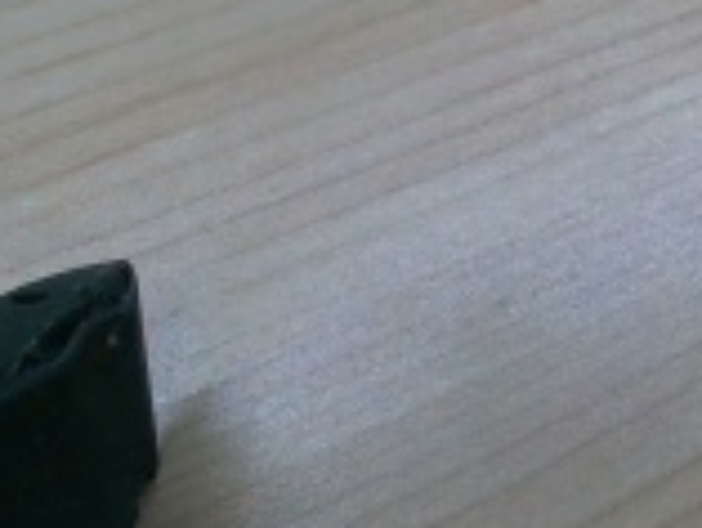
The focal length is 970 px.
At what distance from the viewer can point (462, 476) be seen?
10.0 centimetres

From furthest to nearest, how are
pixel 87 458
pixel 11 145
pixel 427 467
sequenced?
1. pixel 11 145
2. pixel 427 467
3. pixel 87 458

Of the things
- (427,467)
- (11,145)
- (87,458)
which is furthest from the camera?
(11,145)

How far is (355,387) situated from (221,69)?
4.7 centimetres

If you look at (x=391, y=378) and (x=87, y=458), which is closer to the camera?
(x=87, y=458)

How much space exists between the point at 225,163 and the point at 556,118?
0.041 metres

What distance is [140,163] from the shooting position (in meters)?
0.122

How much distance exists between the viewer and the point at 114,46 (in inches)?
5.14

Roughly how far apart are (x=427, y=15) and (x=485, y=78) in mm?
13

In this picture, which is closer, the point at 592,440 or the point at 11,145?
the point at 592,440

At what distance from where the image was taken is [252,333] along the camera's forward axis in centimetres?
11.0

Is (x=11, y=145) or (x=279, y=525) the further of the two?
(x=11, y=145)

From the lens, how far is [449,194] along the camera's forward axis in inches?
4.53

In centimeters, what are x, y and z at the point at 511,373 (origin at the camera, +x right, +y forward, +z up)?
(1.8, 10.4, -1.2)

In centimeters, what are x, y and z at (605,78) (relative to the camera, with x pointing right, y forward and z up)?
(3.3, 12.0, 2.4)

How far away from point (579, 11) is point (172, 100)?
2.12 inches

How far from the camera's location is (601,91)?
4.71 inches

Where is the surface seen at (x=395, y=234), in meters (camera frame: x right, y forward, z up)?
(0.006, 0.114, 0.003)

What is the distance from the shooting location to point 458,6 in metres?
0.128

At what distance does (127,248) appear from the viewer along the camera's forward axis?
0.382ft

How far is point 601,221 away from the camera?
11.1cm
